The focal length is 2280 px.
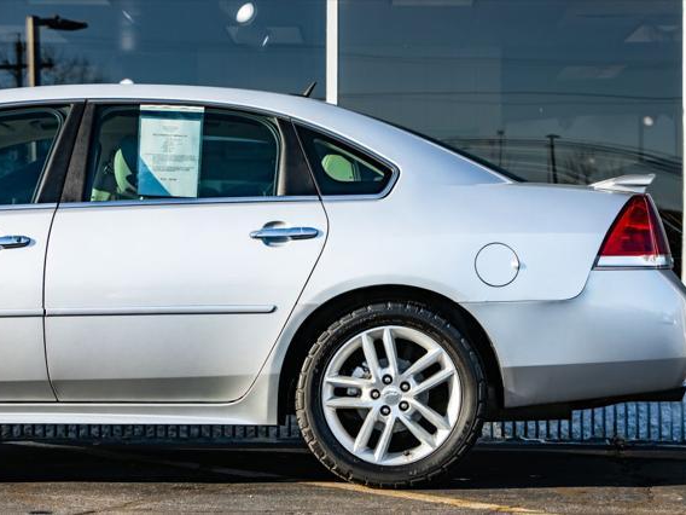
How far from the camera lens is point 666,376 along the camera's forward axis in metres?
8.13

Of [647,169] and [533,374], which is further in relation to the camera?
[647,169]

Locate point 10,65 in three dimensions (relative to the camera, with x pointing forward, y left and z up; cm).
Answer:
(1293, 189, 108)

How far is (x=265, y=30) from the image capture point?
12772 millimetres

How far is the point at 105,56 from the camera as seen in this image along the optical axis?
12.9 metres

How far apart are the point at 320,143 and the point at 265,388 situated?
0.99 m

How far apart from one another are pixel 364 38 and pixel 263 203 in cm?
463

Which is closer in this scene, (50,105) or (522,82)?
(50,105)

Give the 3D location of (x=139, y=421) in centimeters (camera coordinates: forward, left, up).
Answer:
(819, 73, -59)

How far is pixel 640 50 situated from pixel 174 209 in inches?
192

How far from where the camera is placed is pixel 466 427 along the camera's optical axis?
26.5ft

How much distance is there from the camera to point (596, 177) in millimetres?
12287

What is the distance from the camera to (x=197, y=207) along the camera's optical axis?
822 centimetres

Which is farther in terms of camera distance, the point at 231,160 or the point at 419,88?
the point at 419,88

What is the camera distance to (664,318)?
8.02 m

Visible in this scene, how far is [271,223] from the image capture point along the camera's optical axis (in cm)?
813

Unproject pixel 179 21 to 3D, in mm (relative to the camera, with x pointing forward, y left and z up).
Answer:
(12870, 923, 1332)

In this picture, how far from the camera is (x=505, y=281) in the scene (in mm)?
8060

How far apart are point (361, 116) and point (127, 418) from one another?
1.46m

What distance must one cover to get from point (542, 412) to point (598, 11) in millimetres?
4768

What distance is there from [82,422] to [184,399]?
0.37m
